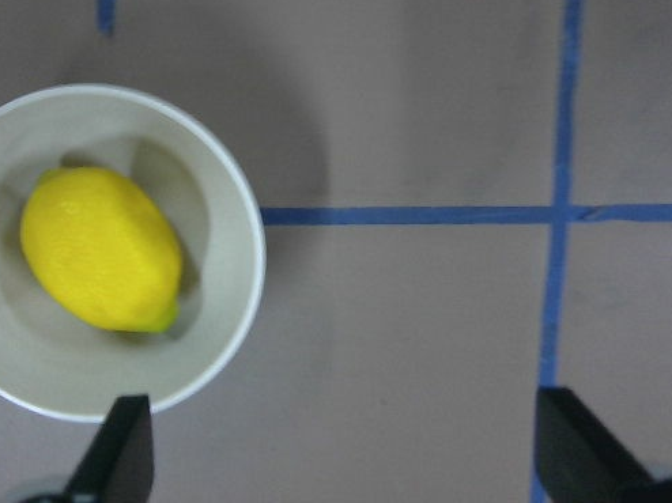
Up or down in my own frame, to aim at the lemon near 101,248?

up

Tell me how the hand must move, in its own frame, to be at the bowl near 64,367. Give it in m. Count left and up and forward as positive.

(0.124, -0.053, 0.145)

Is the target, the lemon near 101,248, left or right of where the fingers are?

left

